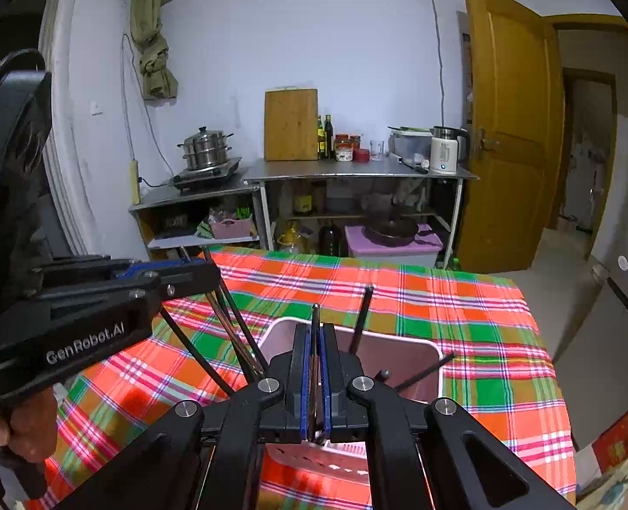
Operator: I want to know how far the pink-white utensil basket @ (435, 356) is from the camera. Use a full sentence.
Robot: The photo places the pink-white utensil basket @ (435, 356) at a depth of 19 cm.
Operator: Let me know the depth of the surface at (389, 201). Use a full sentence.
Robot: The range from the camera to the surface at (389, 201) is 156 cm.
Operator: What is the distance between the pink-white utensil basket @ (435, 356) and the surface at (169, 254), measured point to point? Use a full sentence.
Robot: A string stretched from the pink-white utensil basket @ (435, 356) to the surface at (169, 254) would measure 164 cm.
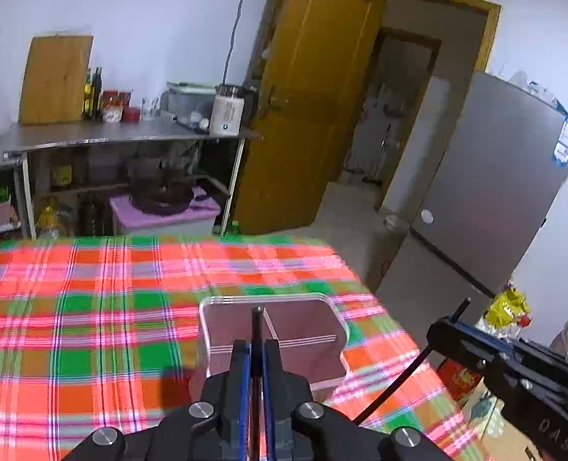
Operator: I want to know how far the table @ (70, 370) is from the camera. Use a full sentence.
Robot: The photo places the table @ (70, 370) at a depth of 29 cm.
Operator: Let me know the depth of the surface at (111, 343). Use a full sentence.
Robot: The range from the camera to the surface at (111, 343) is 34 cm.
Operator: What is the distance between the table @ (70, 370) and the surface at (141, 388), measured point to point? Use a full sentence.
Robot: A string stretched from the table @ (70, 370) to the surface at (141, 388) would measure 10 cm.
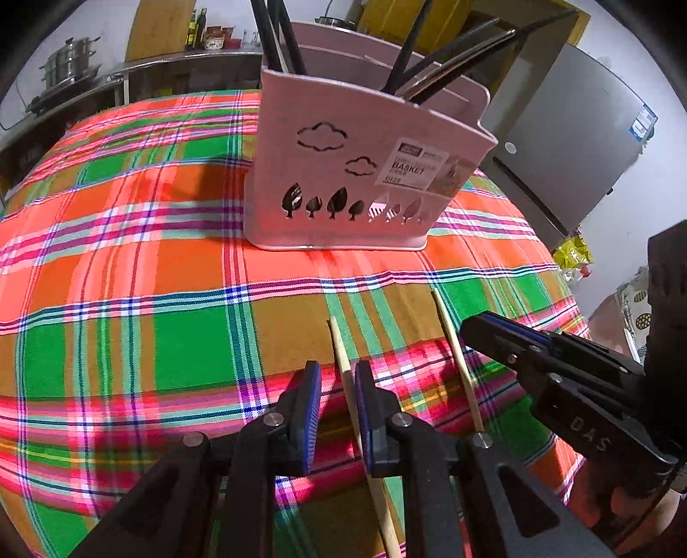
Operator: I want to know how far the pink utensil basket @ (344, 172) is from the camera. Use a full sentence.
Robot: The photo places the pink utensil basket @ (344, 172) at a depth of 13 cm.
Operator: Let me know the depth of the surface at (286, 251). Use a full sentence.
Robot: The range from the camera to the surface at (286, 251) is 17 cm.
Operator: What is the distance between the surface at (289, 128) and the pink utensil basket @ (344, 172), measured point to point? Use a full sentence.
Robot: A string stretched from the surface at (289, 128) to the pink utensil basket @ (344, 172) would measure 4 cm.
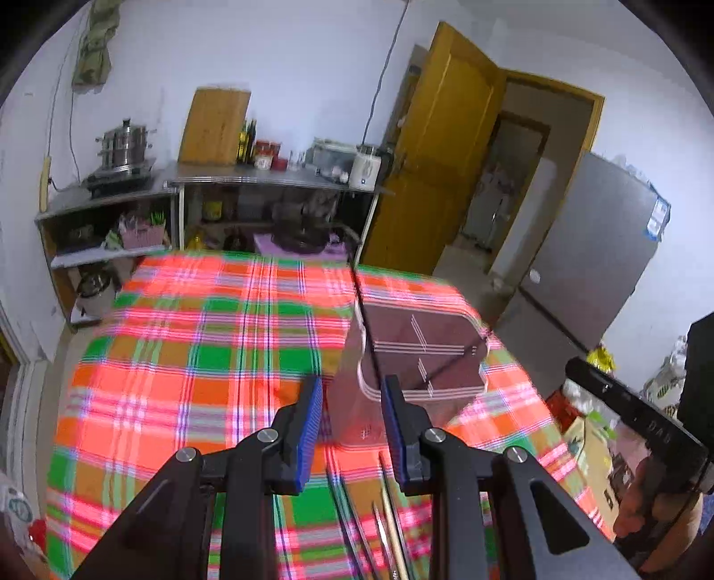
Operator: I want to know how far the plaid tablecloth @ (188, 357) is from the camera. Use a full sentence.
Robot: The photo places the plaid tablecloth @ (188, 357) at a depth of 31 cm.
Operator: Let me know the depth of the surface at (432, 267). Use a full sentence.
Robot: The range from the camera to the surface at (432, 267) is 234 cm.
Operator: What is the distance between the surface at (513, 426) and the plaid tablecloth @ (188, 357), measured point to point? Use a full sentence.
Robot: A string stretched from the surface at (513, 426) to the plaid tablecloth @ (188, 357) would measure 49 cm.
